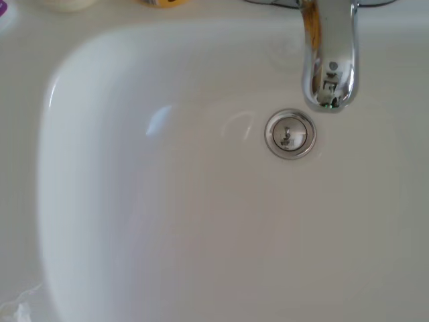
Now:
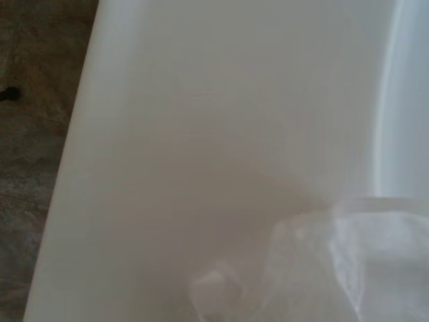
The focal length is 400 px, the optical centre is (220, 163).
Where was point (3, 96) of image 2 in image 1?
out of view
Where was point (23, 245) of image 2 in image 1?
out of view
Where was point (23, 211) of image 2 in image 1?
out of view
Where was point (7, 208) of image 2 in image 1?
out of view
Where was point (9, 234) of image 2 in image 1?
out of view
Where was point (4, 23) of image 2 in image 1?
out of view
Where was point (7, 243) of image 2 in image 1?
out of view
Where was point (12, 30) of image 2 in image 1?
out of view
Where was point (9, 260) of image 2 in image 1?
out of view
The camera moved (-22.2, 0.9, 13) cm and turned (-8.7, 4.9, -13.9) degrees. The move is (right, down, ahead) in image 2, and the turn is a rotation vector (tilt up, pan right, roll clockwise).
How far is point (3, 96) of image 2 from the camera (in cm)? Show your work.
In image 1: out of view, so can't triangulate
Depth by eye ~ 105.4 cm
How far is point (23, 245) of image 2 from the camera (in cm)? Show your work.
In image 1: out of view, so can't triangulate
Depth by eye ~ 112.6 cm
